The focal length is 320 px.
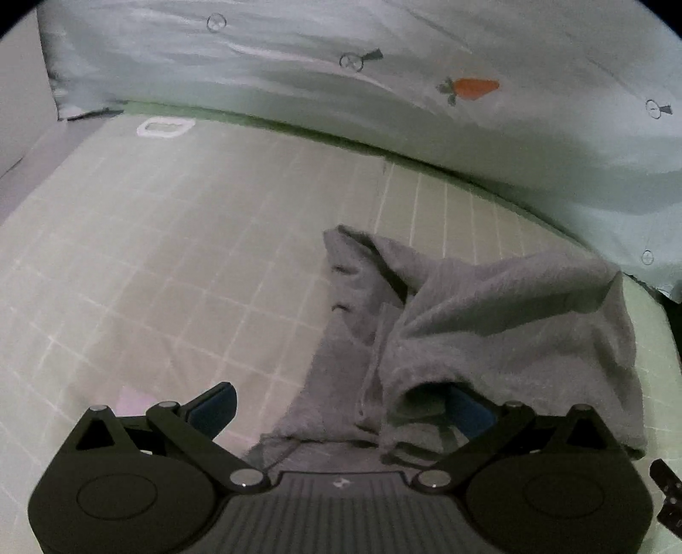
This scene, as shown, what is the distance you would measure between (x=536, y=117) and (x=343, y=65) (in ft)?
0.792

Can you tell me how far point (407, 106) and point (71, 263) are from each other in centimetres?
40.1

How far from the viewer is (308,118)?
355mm

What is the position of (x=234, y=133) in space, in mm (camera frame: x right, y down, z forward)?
(-141, -243, 352)

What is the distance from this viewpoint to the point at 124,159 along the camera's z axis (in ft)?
0.986

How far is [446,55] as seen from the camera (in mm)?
254

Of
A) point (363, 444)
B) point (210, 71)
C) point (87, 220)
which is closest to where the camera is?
point (363, 444)

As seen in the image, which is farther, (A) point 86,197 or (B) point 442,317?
(A) point 86,197

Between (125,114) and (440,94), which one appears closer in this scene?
(440,94)

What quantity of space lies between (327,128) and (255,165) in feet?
0.386

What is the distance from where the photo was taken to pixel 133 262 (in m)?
0.230

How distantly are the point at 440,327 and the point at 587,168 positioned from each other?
37.9 cm

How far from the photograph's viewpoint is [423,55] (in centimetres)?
26.1

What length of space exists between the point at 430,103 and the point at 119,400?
0.423 meters

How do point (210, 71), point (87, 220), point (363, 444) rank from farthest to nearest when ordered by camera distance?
1. point (210, 71)
2. point (87, 220)
3. point (363, 444)

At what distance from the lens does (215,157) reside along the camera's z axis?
321 millimetres

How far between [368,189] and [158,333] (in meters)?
0.260

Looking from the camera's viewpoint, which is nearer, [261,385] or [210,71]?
[261,385]

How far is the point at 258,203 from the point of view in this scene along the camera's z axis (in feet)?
0.957

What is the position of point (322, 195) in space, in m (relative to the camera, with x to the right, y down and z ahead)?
(-0.020, -0.128, 0.315)

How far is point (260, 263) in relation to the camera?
25.4cm

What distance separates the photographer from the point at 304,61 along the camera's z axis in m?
0.289

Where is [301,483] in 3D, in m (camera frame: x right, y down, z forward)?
(-0.008, 0.035, 0.060)
